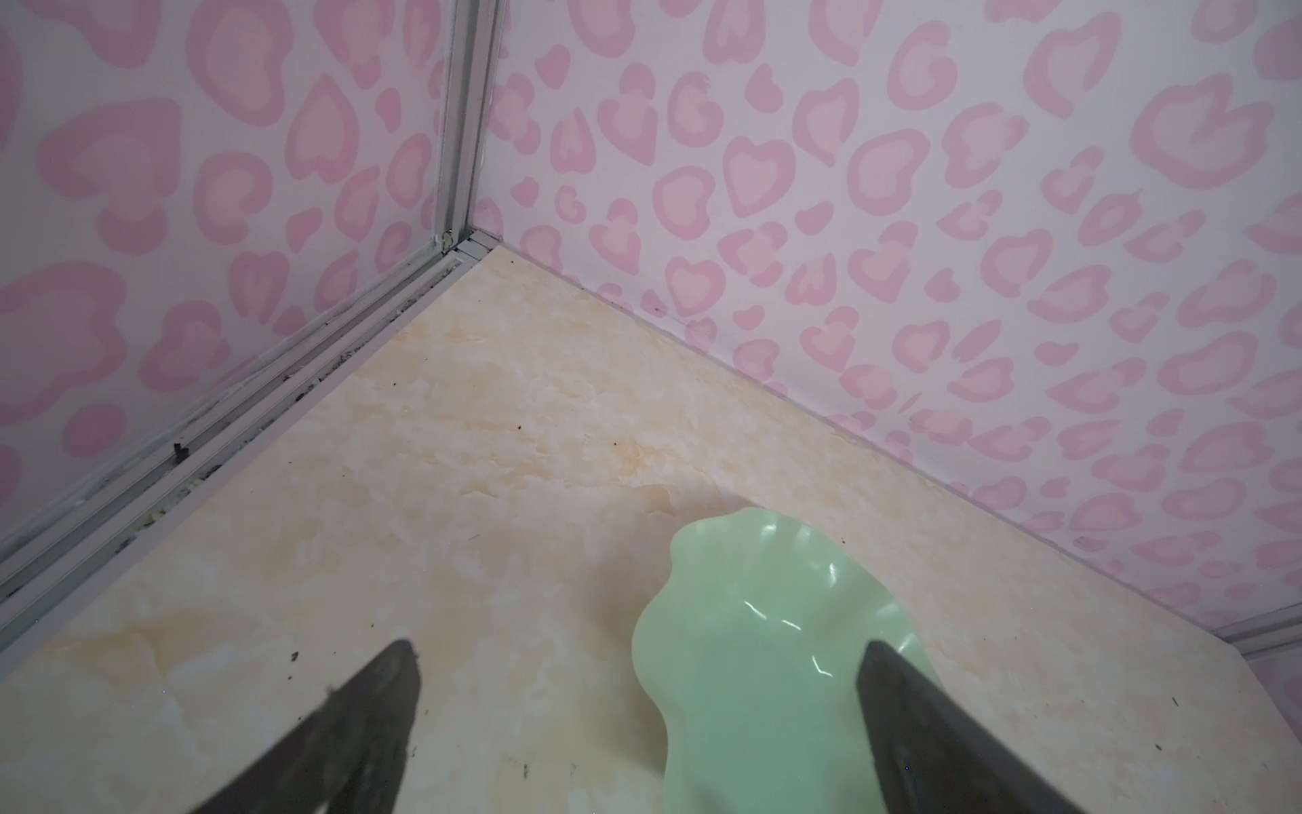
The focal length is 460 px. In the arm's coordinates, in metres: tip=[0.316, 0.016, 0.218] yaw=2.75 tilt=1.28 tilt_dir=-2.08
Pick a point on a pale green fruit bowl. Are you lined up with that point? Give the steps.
Pale green fruit bowl: pixel (761, 620)
Where the gripper would land if it went straight down: (470, 808)
Error right in the image ≈ 0.192 m
Error up in the image ≈ 0.112 m
Image right, in the arm's axes = (cos(yaw), sin(yaw)) = (cos(2.75), sin(2.75)) = (-0.924, 0.382)
Image up, in the arm's axes = (-sin(yaw), cos(yaw)) = (-0.382, -0.924)
Move = error right × image right + error up × image up = 0.192 × (-0.924, 0.382) + 0.112 × (-0.382, -0.924) = (-0.220, -0.030) m
Target = tip + move = (0.316, 0.016) + (-0.220, -0.030) = (0.096, -0.014) m
Length of the move = √((-0.220)² + (-0.030)²) = 0.222 m
Lined up (within 0.02 m)? 0.222 ≥ 0.02, so no
